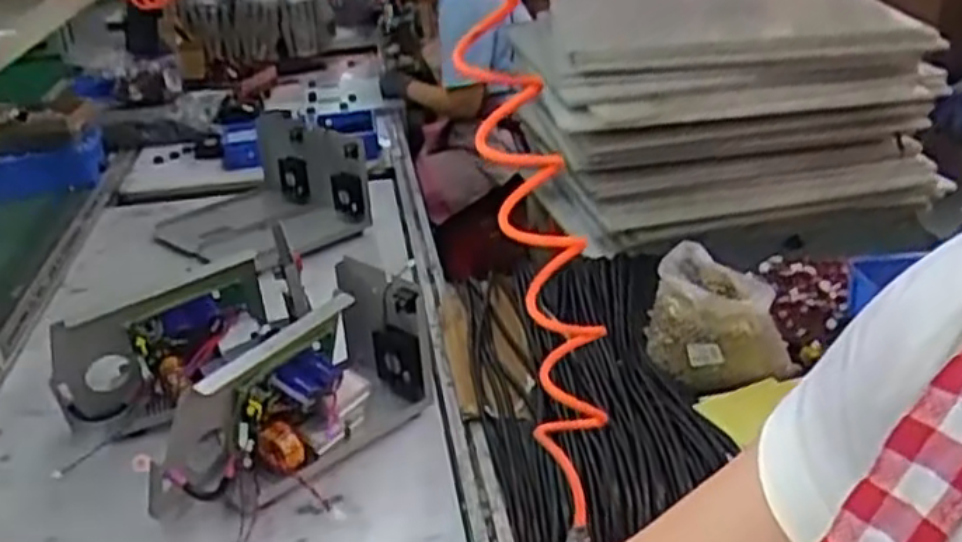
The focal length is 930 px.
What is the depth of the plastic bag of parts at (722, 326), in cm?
121.4
